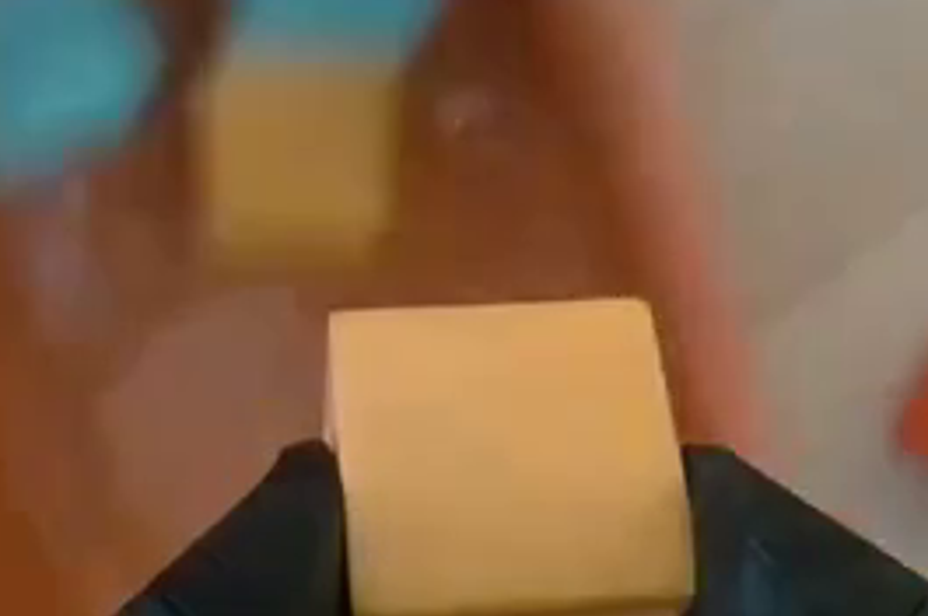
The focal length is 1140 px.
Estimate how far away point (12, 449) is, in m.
0.222
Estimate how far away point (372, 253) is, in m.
0.223
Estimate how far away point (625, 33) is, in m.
0.219
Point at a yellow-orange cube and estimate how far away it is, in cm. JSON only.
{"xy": [502, 460], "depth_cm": 10.2}
